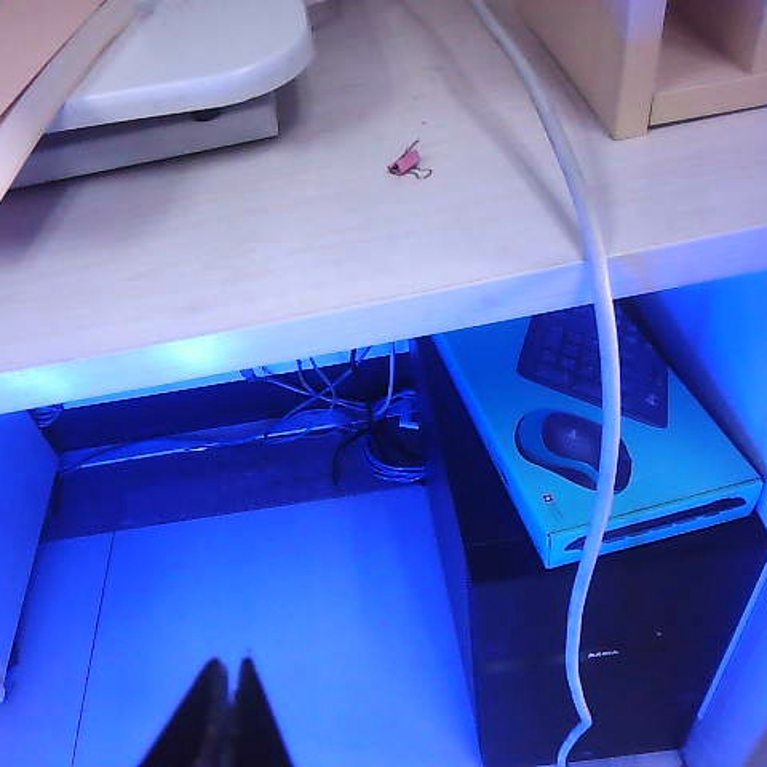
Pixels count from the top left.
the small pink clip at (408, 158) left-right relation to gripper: right
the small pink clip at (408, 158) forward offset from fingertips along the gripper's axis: 33 cm
